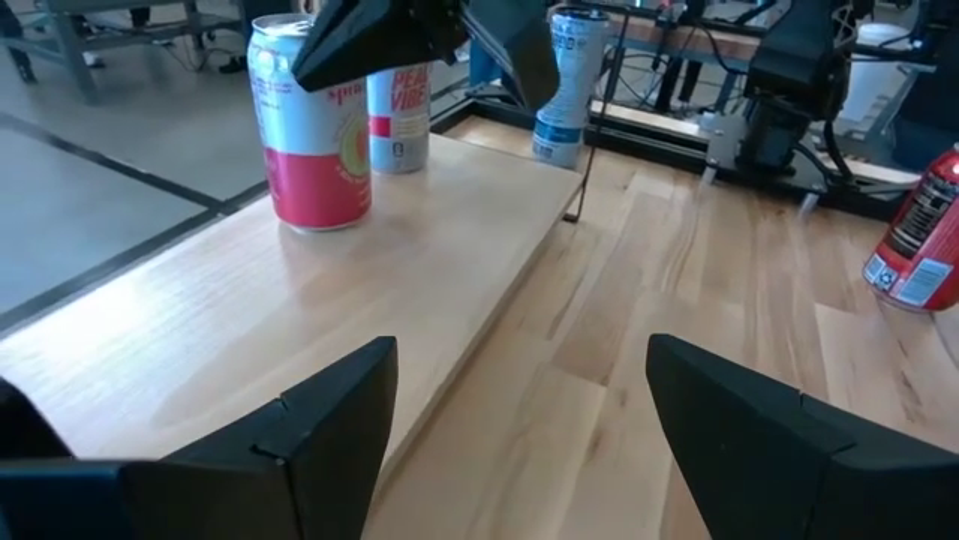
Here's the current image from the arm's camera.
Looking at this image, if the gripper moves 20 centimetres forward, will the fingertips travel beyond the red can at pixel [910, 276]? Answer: No
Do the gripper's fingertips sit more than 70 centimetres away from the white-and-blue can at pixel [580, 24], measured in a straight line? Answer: No
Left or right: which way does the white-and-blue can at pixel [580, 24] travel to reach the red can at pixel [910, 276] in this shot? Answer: Right
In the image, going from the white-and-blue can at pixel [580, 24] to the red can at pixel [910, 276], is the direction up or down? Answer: Down
